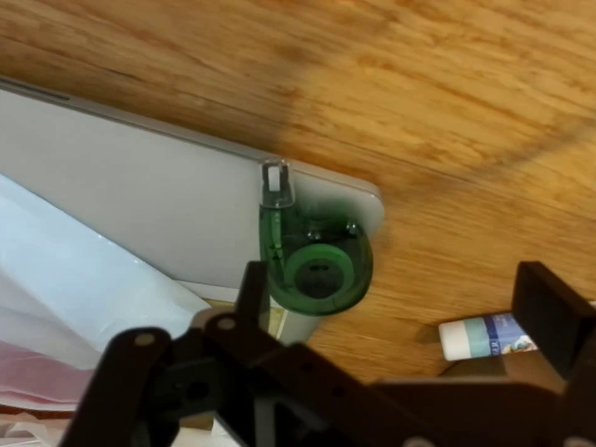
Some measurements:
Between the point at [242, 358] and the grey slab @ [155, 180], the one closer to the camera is the point at [242, 358].
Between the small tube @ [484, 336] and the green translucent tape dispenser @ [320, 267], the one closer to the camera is the green translucent tape dispenser.
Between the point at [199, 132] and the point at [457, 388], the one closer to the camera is the point at [457, 388].
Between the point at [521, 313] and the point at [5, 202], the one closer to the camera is the point at [521, 313].
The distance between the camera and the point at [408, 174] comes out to 8.2 in.
